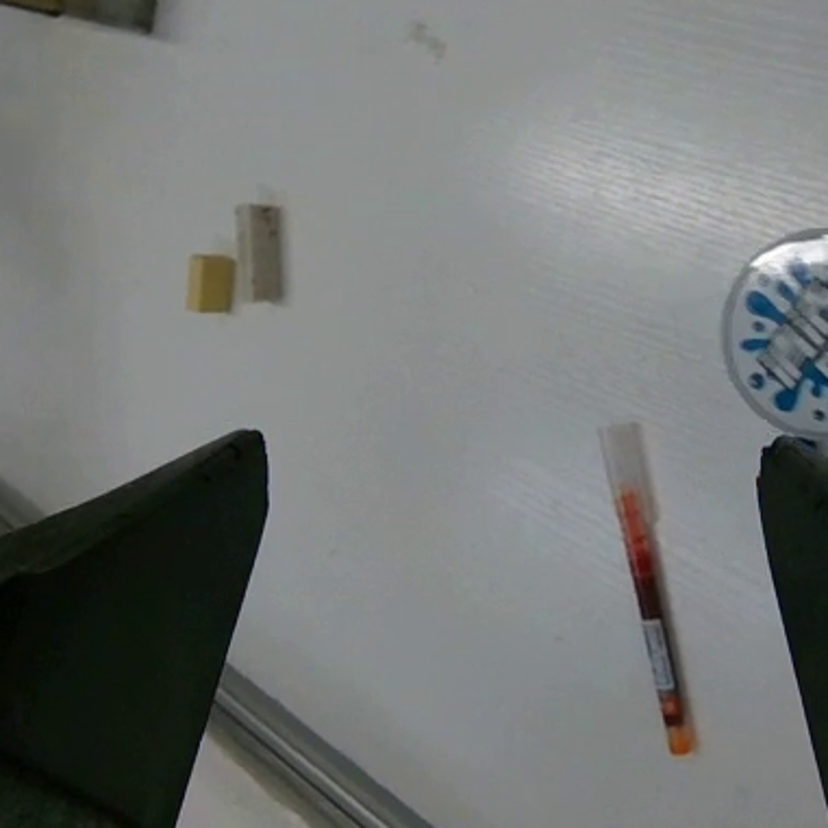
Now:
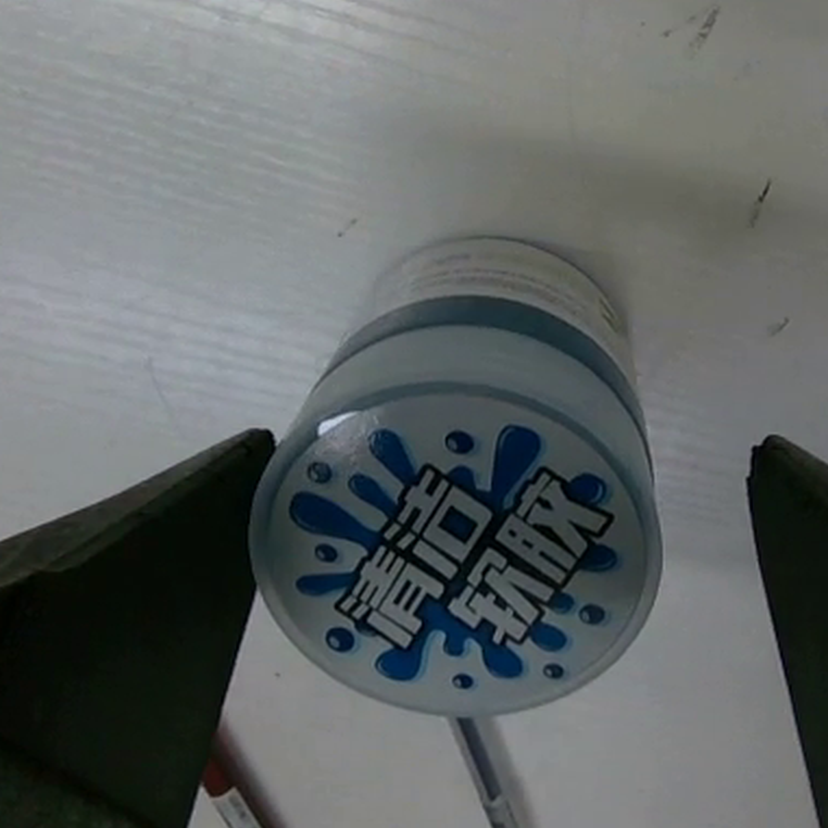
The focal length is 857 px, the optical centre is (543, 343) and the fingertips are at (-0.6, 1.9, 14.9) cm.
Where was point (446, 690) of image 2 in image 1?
[808, 419]
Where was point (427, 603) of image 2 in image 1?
[806, 362]
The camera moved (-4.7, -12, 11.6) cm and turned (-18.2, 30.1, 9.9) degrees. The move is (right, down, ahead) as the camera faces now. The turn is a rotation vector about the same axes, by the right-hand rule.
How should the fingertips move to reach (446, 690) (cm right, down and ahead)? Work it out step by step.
Match in image 1: (808, 419)
Lens distortion: small
Without the rotation = (808, 419) rotated by (18.2, -30.1, -9.9) degrees = (330, 132)
Parallax in y = 132 - 690 = -558 px
Pixels from centre = 132 - 343 = -211 px
Depth = (focal length * move down - pixels from centre * move ahead) / parallax = (857 * (-12) - (-211) * 11.6) / (-558) = (-10284 - (-2447.6)) / (-558) = -7836.4 / (-558) = 14.0 cm
Right of the camera = (x - centre x) * depth / focal length = (446 - 543) * 14.0 / 857 = -1.6 cm
Down from the camera = (y - centre y) * depth / focal length = (690 - 343) * 14.0 / 857 = 5.7 cm
Offset = (right, down, depth) - fingertips = (-1.6, 5.7, 14.0) - (-0.6, 1.9, 14.9) = (-1.0, 3.8, -0.9) cm
Is that point where the fingertips would close? no
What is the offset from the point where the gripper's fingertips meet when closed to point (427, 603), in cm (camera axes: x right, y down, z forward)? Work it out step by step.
Match in image 1: (806, 362)
Lens distortion: small
Without the rotation = (806, 362) rotated by (18.2, -30.1, -9.9) degrees = (318, 72)
Parallax in y = 72 - 603 = -531 px
Pixels from centre = 72 - 343 = -271 px
Depth = (focal length * move down - pixels from centre * move ahead) / parallax = (857 * (-12) - (-271) * 11.6) / (-531) = (-10284 - (-3143.6)) / (-531) = -7140.4 / (-531) = 13.4 cm
Right of the camera = (x - centre x) * depth / focal length = (427 - 543) * 13.4 / 857 = -1.8 cm
Down from the camera = (y - centre y) * depth / focal length = (603 - 343) * 13.4 / 857 = 4.1 cm
Offset = (right, down, depth) - fingertips = (-1.8, 4.1, 13.4) - (-0.6, 1.9, 14.9) = (-1.2, 2.2, -1.5) cm
Is that point where the fingertips would close? maybe
